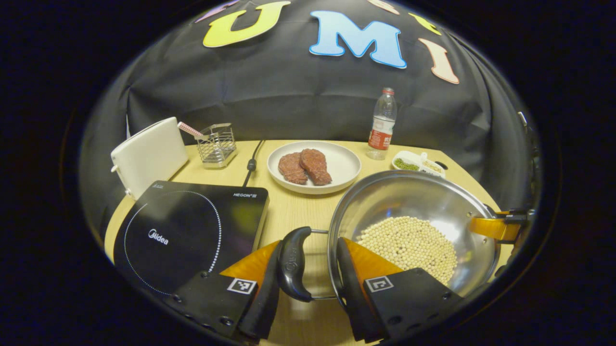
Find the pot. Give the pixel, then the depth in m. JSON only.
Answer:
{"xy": [414, 202], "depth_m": 0.220}

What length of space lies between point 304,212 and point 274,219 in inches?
2.08

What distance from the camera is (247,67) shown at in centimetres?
34.5

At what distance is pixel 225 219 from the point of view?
16.4cm

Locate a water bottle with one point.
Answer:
[382, 124]

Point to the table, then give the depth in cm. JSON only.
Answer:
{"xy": [298, 206], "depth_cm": 26.5}

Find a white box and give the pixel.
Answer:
(149, 154)

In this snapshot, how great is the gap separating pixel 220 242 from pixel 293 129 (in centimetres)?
45.4

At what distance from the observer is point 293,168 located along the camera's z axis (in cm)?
33.5

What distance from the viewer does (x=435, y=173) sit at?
1.031ft

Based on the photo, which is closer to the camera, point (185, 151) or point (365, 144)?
point (185, 151)

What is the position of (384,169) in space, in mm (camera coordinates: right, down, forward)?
(201, -16, 368)

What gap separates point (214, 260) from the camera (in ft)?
0.38

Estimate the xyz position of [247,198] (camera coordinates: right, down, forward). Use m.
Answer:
(-0.084, 0.037, 0.201)

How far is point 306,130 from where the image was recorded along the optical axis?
19.88 inches

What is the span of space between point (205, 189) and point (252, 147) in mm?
291

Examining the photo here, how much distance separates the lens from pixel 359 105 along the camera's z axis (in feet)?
1.44

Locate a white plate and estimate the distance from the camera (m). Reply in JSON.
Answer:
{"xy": [346, 166], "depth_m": 0.362}

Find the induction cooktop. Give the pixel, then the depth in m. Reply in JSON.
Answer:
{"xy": [192, 230], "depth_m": 0.140}

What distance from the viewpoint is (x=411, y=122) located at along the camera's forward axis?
447 millimetres

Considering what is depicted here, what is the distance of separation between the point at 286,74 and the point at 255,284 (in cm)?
53.5

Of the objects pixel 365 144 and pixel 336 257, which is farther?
pixel 365 144

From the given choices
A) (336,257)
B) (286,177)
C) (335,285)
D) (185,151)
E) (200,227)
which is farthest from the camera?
(185,151)
